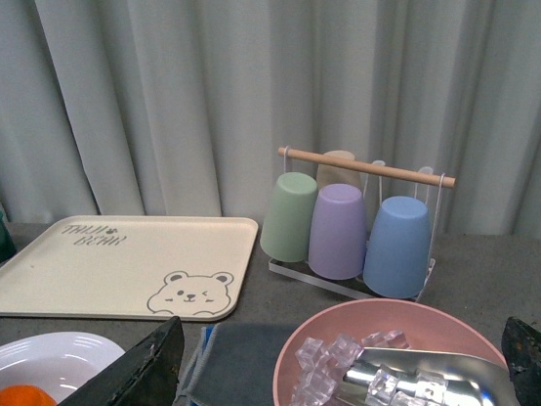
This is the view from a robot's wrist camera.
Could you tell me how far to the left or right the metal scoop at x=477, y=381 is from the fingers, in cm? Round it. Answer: It comes to 13 cm to the right.
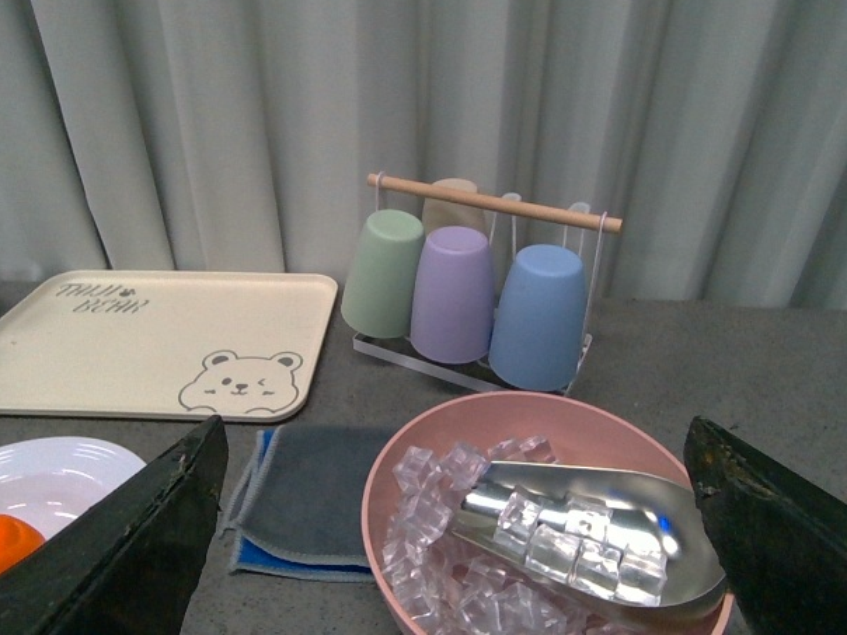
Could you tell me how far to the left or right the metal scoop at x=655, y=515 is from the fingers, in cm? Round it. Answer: It comes to 13 cm to the right.
